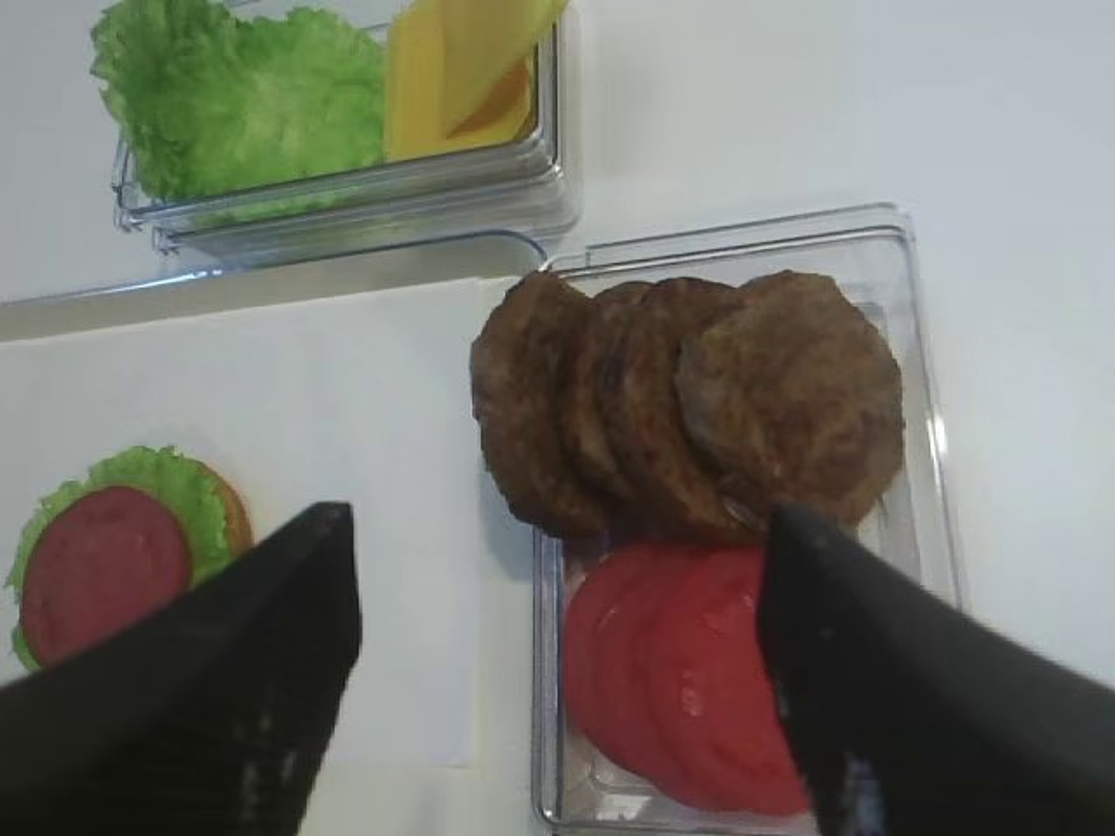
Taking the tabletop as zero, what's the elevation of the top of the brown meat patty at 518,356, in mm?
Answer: It reaches 85 mm.
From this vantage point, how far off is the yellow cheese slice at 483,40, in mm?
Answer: 352 mm from the camera.
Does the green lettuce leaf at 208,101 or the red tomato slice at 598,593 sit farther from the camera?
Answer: The green lettuce leaf is farther.
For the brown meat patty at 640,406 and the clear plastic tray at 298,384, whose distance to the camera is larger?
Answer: The clear plastic tray is the more distant one.
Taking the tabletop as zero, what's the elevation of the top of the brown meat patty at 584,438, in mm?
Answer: Its top is 67 mm up.
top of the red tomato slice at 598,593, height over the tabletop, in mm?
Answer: Its top is 31 mm up.
